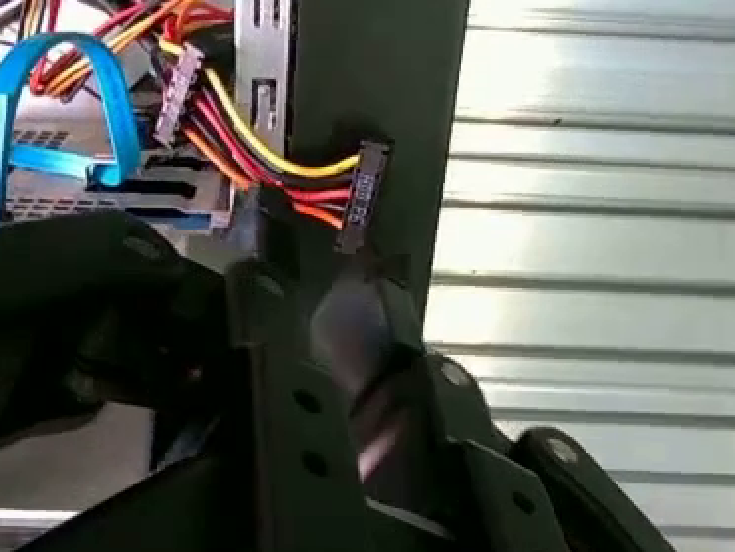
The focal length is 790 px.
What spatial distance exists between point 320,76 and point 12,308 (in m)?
0.10

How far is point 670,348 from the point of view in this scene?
429 millimetres

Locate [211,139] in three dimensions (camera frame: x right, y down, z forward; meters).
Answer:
(-0.035, -0.030, 0.175)

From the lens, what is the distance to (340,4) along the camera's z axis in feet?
0.55

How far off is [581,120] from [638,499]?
232 millimetres

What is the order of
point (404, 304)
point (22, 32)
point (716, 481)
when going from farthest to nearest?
point (716, 481)
point (22, 32)
point (404, 304)

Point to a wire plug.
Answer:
(366, 191)

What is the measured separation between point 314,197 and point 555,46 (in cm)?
21.7

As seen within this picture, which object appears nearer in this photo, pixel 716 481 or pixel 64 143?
pixel 64 143

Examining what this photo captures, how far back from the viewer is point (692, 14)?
0.35 meters

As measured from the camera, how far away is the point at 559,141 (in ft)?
1.22

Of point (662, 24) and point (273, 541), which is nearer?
point (273, 541)

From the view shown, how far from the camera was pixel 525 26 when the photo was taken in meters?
0.35

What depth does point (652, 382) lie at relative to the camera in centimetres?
43.7

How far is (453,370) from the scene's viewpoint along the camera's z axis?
0.13m

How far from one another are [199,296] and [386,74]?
3.20 inches

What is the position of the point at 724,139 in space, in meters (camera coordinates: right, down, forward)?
(0.160, -0.061, 0.381)

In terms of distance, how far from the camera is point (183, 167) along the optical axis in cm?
28.9
